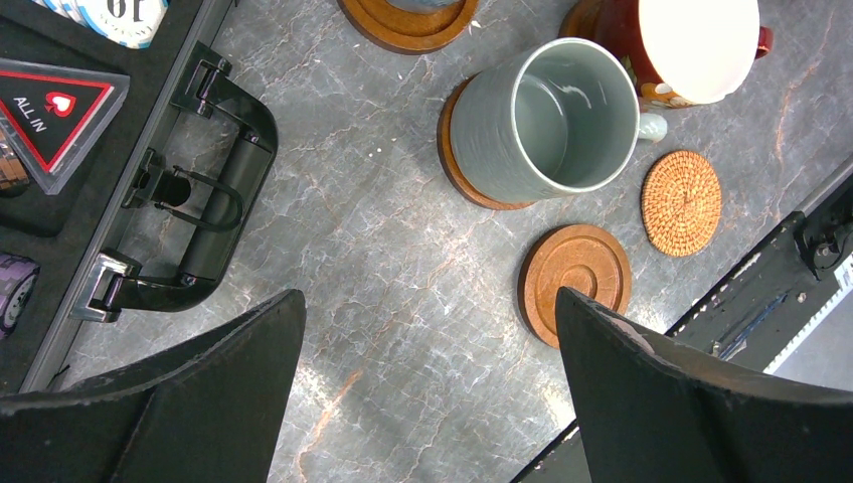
The gripper's remaining advance to be level with the glossy brown coaster @ 400,30 is 23.0 centimetres.
Right now, the handle @ 765,34 is 35.5 centimetres from the gripper tips.
Measured from the fingertips, the grey-teal mug @ 549,125 is 24.2 centimetres away.
In this image, the glossy brown coaster @ 400,30 sits on the gripper's left.
